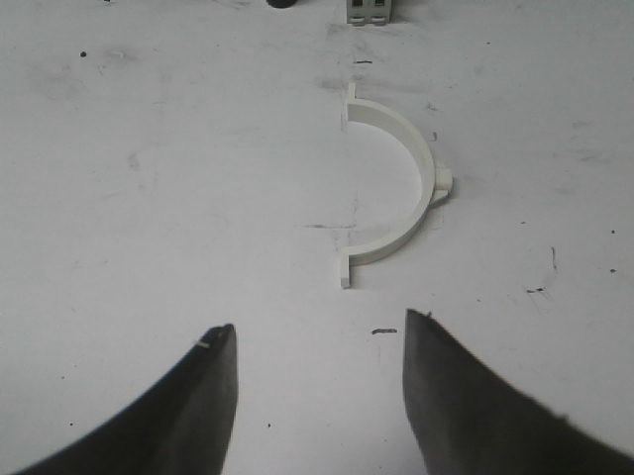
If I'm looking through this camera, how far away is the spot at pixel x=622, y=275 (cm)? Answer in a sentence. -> Along the camera's viewing axis, the spot at pixel x=622, y=275 is 30.5cm out.
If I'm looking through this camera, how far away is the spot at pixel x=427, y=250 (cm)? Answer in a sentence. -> Along the camera's viewing axis, the spot at pixel x=427, y=250 is 32.2cm out.
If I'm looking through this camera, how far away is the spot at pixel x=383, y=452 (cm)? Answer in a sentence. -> Along the camera's viewing axis, the spot at pixel x=383, y=452 is 27.5cm out.
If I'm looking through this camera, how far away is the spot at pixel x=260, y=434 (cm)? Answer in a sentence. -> Along the camera's viewing axis, the spot at pixel x=260, y=434 is 28.3cm out.
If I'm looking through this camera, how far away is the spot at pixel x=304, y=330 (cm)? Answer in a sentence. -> Along the camera's viewing axis, the spot at pixel x=304, y=330 is 30.7cm out.
